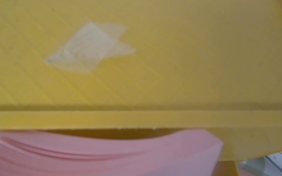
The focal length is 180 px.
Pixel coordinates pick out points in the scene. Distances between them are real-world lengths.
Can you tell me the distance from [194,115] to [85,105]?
42mm

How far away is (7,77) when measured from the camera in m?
0.069

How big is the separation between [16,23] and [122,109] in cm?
6.4

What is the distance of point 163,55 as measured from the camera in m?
0.089

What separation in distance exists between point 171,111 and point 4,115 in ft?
0.201

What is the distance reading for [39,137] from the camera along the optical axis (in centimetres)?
6.0

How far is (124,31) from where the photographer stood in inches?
3.63

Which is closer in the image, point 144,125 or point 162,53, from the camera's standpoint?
point 144,125

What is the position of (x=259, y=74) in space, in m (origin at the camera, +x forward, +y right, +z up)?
(0.094, 0.053, 0.005)

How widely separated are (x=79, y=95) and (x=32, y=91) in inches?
0.75

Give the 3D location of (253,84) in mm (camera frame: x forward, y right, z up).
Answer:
(91, 49, 1)

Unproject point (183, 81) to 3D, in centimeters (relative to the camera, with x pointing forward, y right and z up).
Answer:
(8.4, 1.8, 0.2)

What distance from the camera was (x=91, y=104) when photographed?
0.230 feet

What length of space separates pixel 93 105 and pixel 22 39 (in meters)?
0.045

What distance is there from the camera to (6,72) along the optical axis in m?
0.070

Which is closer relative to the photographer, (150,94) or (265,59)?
(150,94)

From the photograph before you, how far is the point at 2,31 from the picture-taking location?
7.9 cm

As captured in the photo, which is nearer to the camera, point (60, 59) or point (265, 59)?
point (60, 59)

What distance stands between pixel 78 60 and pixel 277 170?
0.313m

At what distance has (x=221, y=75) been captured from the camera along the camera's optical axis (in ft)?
0.295

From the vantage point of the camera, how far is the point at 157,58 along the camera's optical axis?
0.288 feet
